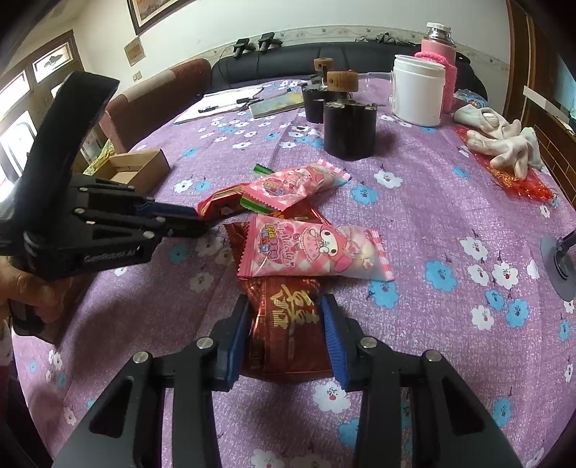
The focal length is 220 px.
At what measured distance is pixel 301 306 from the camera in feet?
0.349

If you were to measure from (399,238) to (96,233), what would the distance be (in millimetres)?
205

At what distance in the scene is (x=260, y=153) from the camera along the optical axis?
24.7 cm

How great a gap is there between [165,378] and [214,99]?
625mm

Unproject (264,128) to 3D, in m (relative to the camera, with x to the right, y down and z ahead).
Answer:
(-0.034, -0.175, 0.307)

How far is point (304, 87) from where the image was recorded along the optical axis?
10.72 inches

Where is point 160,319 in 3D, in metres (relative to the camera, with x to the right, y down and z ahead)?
(-0.097, 0.059, 0.141)

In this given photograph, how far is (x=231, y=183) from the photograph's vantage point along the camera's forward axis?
22.6cm

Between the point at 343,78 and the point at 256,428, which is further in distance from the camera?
the point at 343,78

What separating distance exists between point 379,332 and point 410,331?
0.066 feet

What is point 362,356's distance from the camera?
70 millimetres

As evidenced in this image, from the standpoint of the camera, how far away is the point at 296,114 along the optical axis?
0.328 meters

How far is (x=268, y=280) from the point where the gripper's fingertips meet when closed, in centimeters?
2.6

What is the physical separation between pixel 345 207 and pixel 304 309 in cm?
10.5

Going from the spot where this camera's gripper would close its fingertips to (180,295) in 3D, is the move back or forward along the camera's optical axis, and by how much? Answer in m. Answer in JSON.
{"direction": "forward", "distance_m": 0.023}

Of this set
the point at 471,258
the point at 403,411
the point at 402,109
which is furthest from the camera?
the point at 402,109

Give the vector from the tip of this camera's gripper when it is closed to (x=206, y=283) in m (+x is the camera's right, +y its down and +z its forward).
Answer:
(-0.061, -0.006, 0.027)

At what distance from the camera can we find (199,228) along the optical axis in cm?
18.0

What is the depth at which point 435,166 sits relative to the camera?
0.180 meters

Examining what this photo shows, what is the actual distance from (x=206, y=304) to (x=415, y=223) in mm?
171

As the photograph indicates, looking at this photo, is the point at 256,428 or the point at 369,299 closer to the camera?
the point at 256,428

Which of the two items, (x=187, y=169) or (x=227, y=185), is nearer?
(x=227, y=185)

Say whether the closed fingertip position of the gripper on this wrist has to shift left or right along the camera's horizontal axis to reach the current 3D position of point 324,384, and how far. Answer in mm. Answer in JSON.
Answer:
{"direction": "right", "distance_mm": 19}

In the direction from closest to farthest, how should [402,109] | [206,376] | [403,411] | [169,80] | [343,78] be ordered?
1. [206,376]
2. [403,411]
3. [343,78]
4. [402,109]
5. [169,80]

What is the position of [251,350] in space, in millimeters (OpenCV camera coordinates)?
(-17, 52, 96)

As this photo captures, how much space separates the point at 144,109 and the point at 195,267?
1450mm

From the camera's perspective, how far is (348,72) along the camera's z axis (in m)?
0.169
